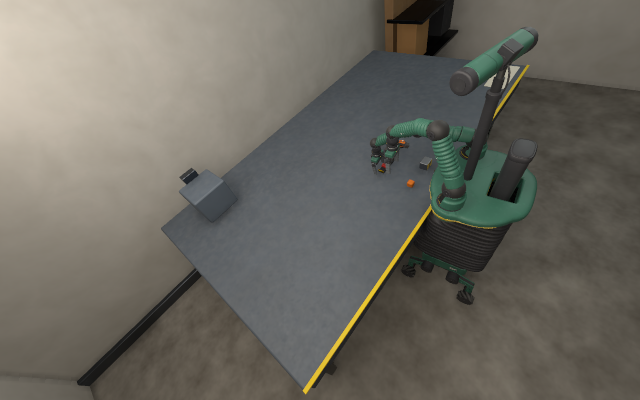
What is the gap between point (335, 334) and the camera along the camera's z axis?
52.80 inches

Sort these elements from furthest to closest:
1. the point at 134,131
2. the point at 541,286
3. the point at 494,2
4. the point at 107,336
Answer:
the point at 494,2, the point at 107,336, the point at 541,286, the point at 134,131

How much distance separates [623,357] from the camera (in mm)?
1661

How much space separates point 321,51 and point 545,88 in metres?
3.037

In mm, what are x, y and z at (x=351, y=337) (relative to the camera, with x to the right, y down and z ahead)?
(256, 1119, 2077)

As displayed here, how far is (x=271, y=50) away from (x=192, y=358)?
112.37 inches

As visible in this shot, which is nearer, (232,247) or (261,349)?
(232,247)

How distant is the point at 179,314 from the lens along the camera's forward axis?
2535 millimetres

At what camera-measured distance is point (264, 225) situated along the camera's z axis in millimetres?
1899

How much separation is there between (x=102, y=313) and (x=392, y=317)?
8.006ft

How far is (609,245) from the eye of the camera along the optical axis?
2078 mm

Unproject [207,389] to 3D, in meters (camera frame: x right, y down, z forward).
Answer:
(-0.914, 1.540, 2.073)

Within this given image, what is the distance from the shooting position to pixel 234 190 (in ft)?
7.255

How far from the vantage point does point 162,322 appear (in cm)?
252.2

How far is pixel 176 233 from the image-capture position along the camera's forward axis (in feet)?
6.713

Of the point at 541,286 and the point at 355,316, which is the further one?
the point at 541,286

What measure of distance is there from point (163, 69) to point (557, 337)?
10.979ft

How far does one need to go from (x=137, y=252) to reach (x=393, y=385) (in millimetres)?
2288

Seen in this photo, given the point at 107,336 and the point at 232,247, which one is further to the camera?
the point at 107,336

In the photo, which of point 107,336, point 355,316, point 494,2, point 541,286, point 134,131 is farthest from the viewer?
point 494,2

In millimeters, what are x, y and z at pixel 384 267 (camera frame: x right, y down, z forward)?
(380, 398, 1504)

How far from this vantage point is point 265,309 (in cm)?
150.5

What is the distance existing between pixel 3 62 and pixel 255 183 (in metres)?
1.489
